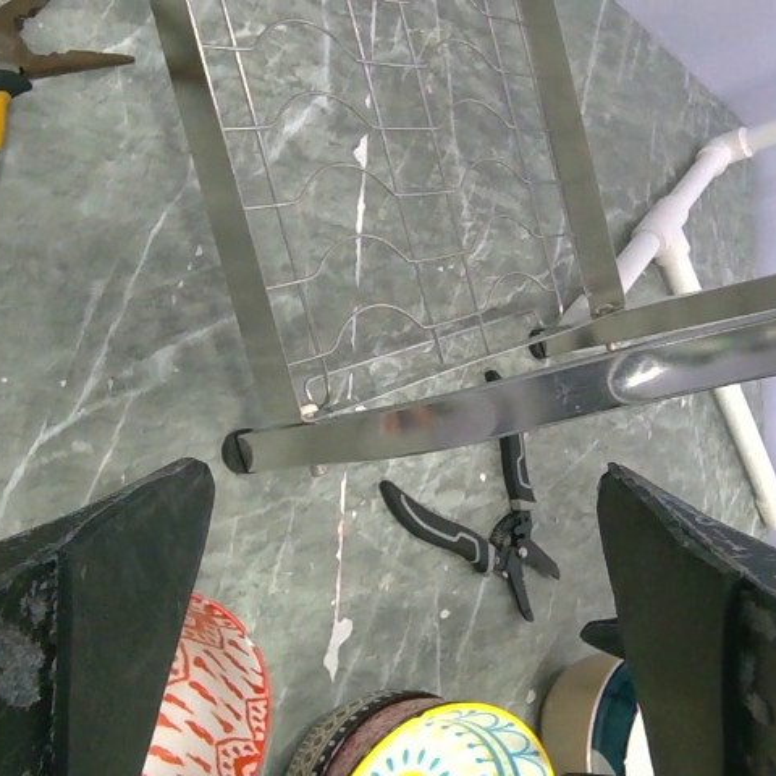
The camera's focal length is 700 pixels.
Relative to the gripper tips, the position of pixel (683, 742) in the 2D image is lower.
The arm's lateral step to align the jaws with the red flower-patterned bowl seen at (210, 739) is 7.8 centimeters to the left.
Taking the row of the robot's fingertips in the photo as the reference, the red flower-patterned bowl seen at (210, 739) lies below it.
